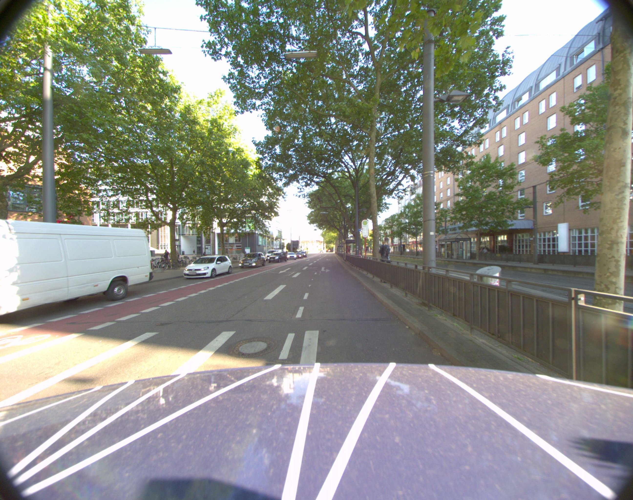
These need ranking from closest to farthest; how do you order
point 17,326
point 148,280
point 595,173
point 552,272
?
point 17,326 → point 148,280 → point 595,173 → point 552,272

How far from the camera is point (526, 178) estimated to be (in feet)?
106

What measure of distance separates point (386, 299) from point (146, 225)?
30.5 m

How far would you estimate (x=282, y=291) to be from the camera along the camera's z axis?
933 centimetres

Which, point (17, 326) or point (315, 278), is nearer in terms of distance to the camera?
point (17, 326)

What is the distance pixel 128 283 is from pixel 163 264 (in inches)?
499

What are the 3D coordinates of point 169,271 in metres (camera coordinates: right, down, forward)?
(-12.87, 1.64, 19.32)

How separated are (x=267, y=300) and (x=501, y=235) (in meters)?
44.5

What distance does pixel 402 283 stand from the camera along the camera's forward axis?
6.59 metres

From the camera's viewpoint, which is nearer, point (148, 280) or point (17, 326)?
point (17, 326)

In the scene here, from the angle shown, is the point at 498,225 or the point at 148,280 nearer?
the point at 148,280

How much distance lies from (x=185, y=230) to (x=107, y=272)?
6912cm

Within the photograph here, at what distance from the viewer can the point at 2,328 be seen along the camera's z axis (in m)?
5.45

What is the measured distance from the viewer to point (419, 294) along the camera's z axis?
5.34 metres

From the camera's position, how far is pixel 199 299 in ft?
26.9

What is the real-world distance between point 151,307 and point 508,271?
20916 mm

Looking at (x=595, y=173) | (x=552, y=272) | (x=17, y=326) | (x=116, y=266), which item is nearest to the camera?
(x=17, y=326)

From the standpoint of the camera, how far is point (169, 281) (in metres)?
14.0

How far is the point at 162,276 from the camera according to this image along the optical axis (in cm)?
1527

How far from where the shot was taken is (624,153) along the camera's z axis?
2.08 metres

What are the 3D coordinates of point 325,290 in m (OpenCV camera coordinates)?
(0.33, 1.57, 9.28)

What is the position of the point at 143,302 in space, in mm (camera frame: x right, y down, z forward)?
(-6241, 1783, 7969)

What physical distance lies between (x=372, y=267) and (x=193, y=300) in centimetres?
764
